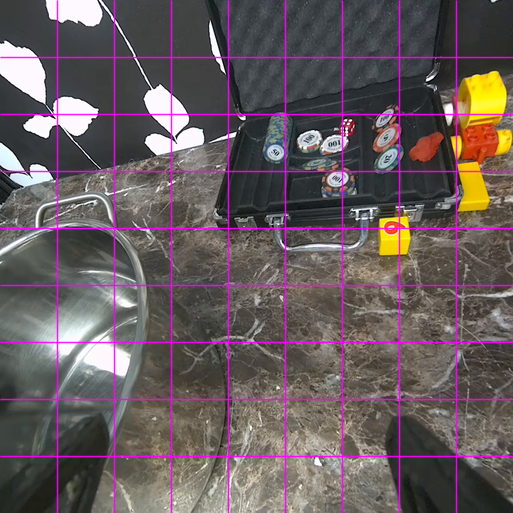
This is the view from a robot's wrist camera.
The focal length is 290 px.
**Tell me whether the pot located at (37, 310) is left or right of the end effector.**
Left

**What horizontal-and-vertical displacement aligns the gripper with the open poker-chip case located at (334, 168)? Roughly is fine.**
0.12 metres to the right, then 0.02 metres up

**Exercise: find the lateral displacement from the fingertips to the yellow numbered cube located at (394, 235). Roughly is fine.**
0.15 metres to the right

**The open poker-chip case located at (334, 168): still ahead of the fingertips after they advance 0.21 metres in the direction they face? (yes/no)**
Yes

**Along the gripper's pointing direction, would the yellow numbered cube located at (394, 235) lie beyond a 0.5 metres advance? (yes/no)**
No

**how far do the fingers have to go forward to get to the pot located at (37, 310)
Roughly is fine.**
Approximately 0.19 metres

